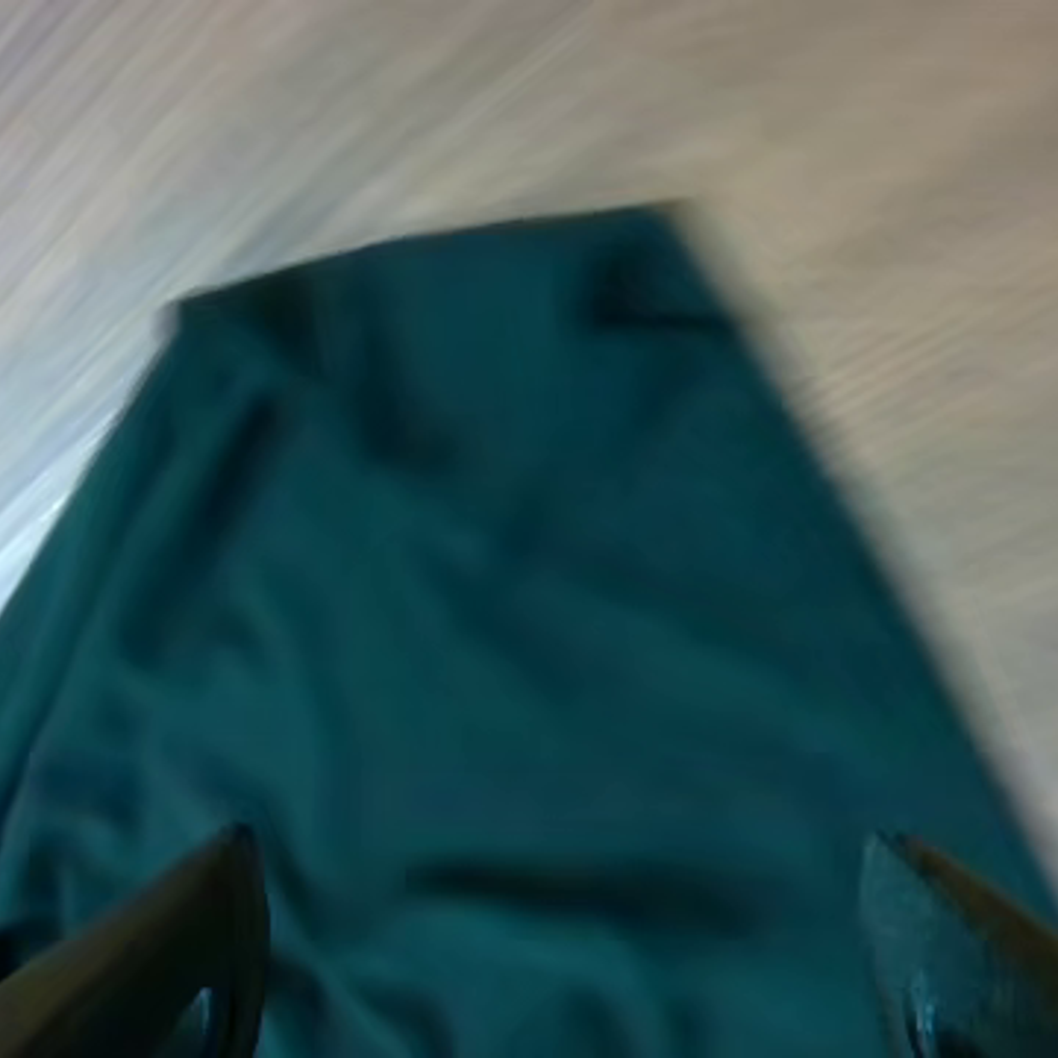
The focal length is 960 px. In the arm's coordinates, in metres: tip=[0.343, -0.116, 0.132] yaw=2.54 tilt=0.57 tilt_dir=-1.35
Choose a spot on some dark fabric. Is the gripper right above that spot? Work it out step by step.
Dark fabric: at (454, 618)
Where the gripper would land: (843, 646)
Error right in the image ≈ -0.110 m
Error up in the image ≈ 0.000 m
Image right, in the arm's axes = (cos(yaw), sin(yaw)) = (cos(2.54), sin(2.54)) = (-0.824, 0.566)
Image up, in the arm's axes = (-sin(yaw), cos(yaw)) = (-0.566, -0.824)
Move = error right · image right + error up · image up = -0.110 · (-0.824, 0.566) + 0.000 · (-0.566, -0.824) = (0.091, -0.062) m
Target = tip + move = (0.343, -0.116) + (0.091, -0.062) = (0.434, -0.178) m
Length of the move = √(0.091² + (-0.062)²) = 0.110 m
Lined up (within 0.02 m)? 0.110 ≥ 0.02, so no
